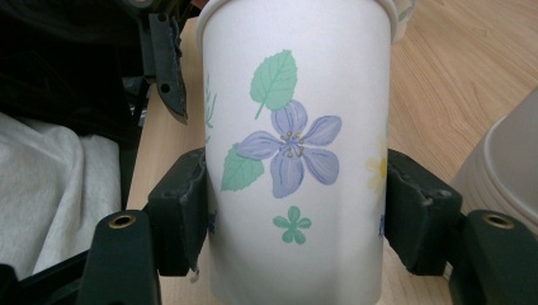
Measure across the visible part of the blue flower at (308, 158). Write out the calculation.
Physical size ≈ 2.2 cm
Edges: (271, 115), (329, 183)
Size in pixels = √((329 − 271)² + (183 − 115)²) = 89 px
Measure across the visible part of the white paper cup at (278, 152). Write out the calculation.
Physical size ≈ 5.1 cm
Edges: (207, 152), (386, 152)
Size in pixels = 386 − 207 = 179 px
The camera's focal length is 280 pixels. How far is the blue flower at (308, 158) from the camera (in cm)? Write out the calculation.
Depth = focal length × physical size ÷ size in pixels = 280 × 2.2 ÷ 89 = 6.9 cm
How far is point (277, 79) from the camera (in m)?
0.067
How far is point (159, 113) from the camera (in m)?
0.321
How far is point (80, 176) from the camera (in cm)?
27.0
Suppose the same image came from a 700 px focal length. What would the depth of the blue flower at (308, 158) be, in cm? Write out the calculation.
Depth = focal length × physical size ÷ size in pixels = 700 × 2.2 ÷ 89 = 17.3 cm
